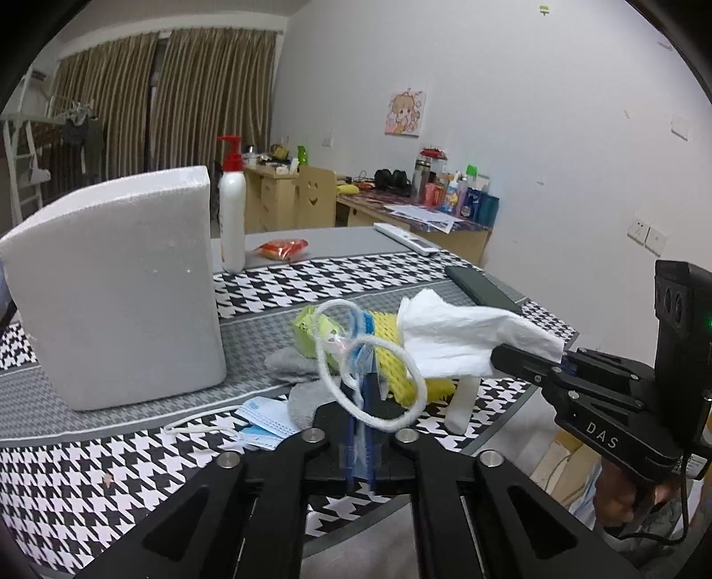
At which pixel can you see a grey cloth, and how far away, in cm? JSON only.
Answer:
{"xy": [303, 401], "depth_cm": 18.9}

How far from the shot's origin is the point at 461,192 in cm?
113.7

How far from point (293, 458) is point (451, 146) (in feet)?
4.951

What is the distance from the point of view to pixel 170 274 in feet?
0.455

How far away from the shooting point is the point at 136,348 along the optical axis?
14.5cm

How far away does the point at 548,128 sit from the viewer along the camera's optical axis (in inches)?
29.92

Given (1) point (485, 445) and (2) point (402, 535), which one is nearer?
(2) point (402, 535)

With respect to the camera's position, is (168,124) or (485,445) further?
(168,124)

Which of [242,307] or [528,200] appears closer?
[242,307]

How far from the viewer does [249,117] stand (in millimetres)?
2793

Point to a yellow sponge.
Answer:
[396, 356]

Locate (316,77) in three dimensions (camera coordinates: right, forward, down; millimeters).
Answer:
(-417, 1959, -2288)

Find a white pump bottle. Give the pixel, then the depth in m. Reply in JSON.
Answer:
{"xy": [232, 214], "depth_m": 0.327}

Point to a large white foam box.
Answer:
(120, 289)

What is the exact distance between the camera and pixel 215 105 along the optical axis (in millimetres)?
2426

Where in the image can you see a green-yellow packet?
(306, 332)

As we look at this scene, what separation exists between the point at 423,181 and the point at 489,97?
23.23 inches

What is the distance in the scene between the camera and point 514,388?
0.841ft

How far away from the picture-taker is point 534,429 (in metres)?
0.208

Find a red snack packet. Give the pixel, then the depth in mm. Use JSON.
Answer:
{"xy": [285, 247], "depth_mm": 426}

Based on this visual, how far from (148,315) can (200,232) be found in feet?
0.216

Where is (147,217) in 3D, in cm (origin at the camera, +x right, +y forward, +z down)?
(-11.8, 11.3, -5.1)

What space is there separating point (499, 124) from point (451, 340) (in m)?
1.305
